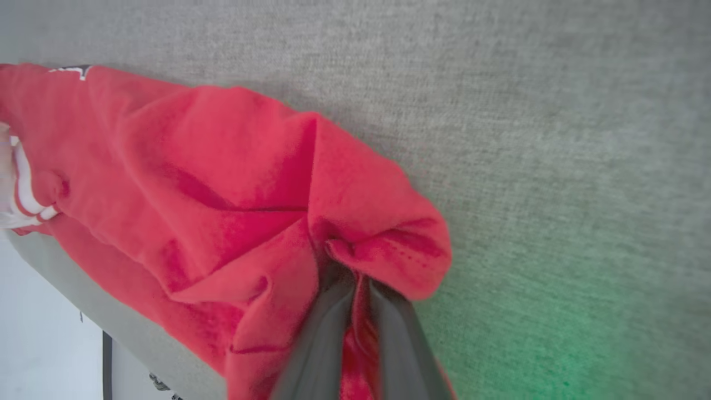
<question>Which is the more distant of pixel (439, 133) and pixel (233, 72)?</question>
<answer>pixel (233, 72)</answer>
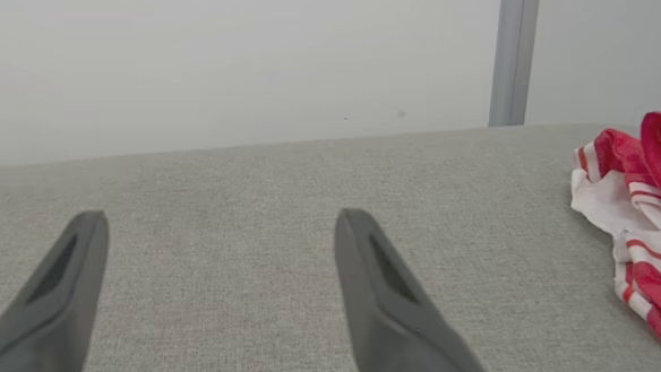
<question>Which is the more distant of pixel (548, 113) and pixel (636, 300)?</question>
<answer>pixel (548, 113)</answer>
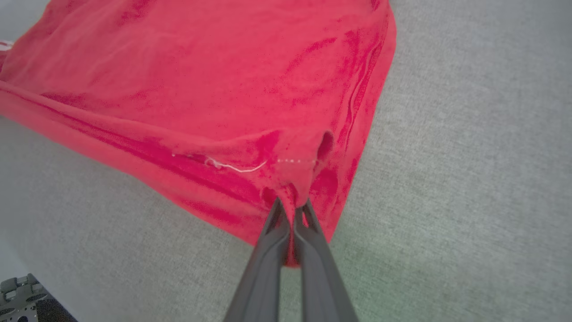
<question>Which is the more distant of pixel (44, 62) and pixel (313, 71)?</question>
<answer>pixel (44, 62)</answer>
